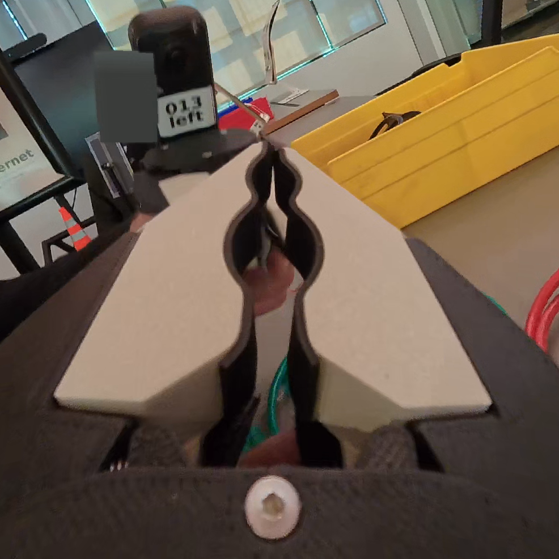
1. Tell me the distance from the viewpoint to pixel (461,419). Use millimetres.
68 millimetres.
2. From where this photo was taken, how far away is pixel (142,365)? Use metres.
0.072 metres.
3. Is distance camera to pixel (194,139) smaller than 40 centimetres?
Yes.
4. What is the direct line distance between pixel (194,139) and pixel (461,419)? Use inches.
10.3 inches.
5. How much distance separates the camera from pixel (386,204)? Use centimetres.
45.3 centimetres.
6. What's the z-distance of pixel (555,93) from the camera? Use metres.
0.430 metres.
